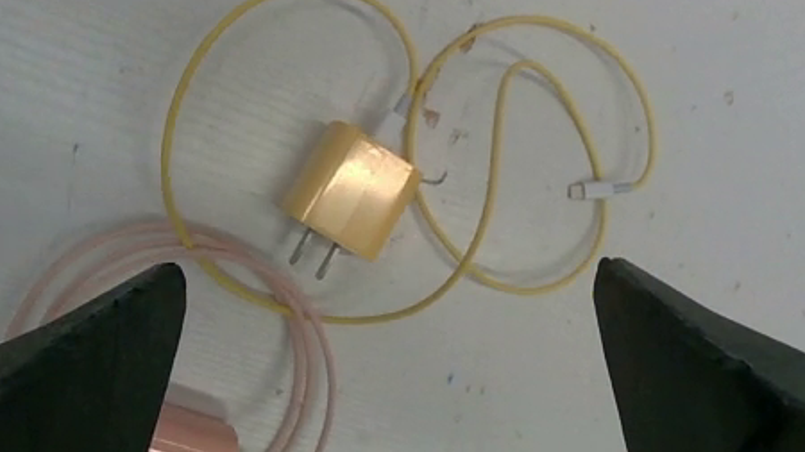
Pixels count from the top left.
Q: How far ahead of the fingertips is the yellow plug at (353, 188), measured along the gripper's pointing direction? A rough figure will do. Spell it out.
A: nine centimetres
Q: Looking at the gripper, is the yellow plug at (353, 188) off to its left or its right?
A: left
